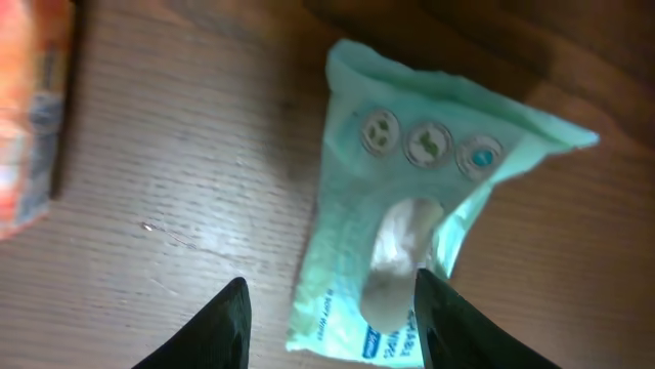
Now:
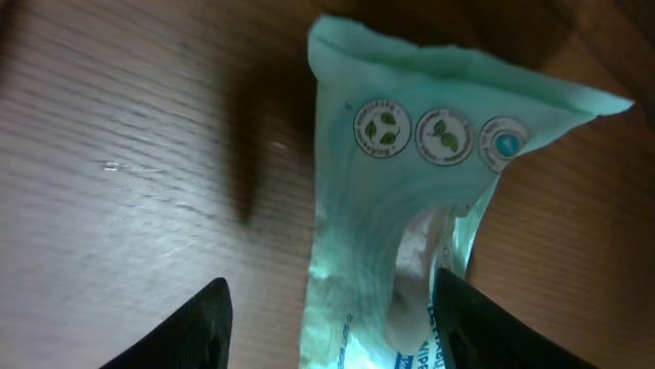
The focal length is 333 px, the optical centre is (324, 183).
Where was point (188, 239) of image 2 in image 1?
[211, 274]
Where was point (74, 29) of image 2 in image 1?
[108, 132]
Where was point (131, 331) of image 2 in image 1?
hidden
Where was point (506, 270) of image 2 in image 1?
[500, 278]
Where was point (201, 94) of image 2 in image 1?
[204, 165]
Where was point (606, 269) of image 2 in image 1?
[611, 269]
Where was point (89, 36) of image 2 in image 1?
[119, 135]
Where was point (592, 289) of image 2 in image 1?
[599, 289]
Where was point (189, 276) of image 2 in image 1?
hidden
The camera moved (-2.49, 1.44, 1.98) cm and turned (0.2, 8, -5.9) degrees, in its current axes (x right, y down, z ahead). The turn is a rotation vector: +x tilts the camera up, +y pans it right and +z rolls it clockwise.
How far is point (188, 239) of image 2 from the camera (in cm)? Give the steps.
Same point in image 1: (211, 274)
Lens distortion: small
Without the rotation = (211, 274) rotated by (-0.2, -8, 5.9) degrees = (146, 266)
Disparity in x = 146 − 188 = -42 px
Pixels from centre = 146 − 324 = -178 px
Depth = (focal length × move right − pixels from centre × move ahead) / disparity = (333 × (-2.49) − (-178) × 1.98) / (-42) = (-829.17 − (-352.44)) / (-42) = -476.73 / (-42) = 11.4 cm
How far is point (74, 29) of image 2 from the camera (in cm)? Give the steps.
Same point in image 1: (108, 132)
Lens distortion: small
Without the rotation = (108, 132) rotated by (-0.2, -8, 5.9) degrees = (43, 101)
Disparity in y = 101 − 29 = 72 px
Pixels from centre = 101 − 183 = -82 px
Depth = (focal length × move down − pixels from centre × move ahead) / disparity = (333 × 1.44 − (-82) × 1.98) / 72 = (479.52 − (-162.36)) / 72 = 641.88 / 72 = 8.9 cm
